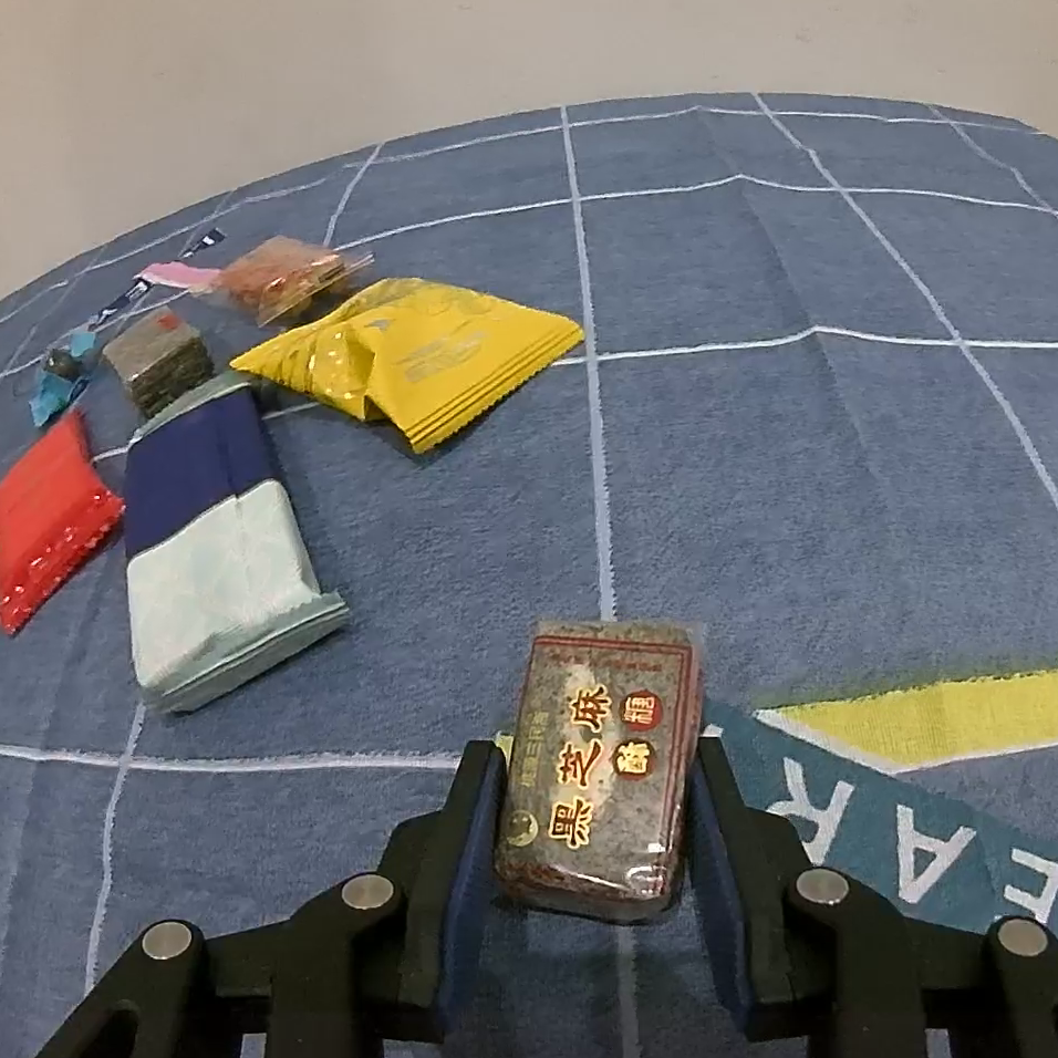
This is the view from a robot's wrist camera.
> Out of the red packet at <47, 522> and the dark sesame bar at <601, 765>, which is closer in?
the dark sesame bar
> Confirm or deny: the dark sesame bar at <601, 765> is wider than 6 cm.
no
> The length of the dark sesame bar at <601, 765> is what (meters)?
0.051 m
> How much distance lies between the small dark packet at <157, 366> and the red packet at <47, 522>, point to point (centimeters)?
7.0 cm
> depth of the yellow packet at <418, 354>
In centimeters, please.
18.4 cm
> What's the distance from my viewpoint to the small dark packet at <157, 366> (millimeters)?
204 mm
